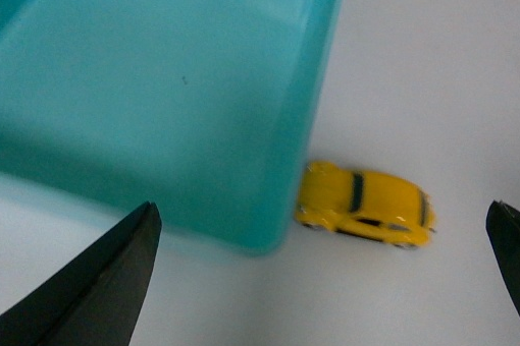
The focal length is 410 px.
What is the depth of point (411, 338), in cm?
27.6
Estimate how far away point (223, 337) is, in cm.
25.1
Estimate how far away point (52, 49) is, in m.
0.319
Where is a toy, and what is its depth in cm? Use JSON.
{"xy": [366, 205], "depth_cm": 27.7}
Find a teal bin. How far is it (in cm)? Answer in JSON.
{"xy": [146, 12], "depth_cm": 36.4}
